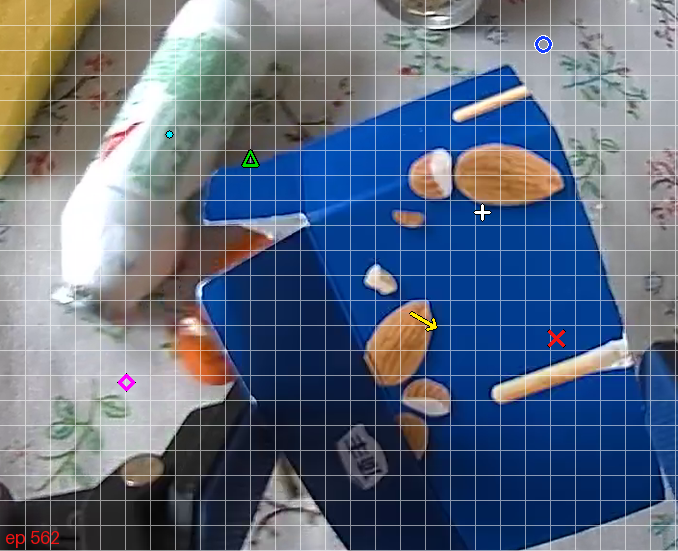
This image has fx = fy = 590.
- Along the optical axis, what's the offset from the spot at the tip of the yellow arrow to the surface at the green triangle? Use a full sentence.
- The depth gap between the spot at the tip of the yellow arrow and the farther surface at the green triangle is 10.0 cm.
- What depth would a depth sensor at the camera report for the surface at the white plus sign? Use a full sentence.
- The surface at the white plus sign is at a depth of 9.7 cm.
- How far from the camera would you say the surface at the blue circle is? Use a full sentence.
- The distance from the camera to the surface at the blue circle is 23.9 cm.
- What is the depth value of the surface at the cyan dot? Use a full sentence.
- The surface at the cyan dot is at a depth of 16.3 cm.
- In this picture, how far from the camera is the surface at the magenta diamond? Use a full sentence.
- Relative to the camera, the surface at the magenta diamond sits at a depth of 17.4 cm.
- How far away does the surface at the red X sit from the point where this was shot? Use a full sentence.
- Seen from the camera, the surface at the red X lies at a depth of 9.9 cm.
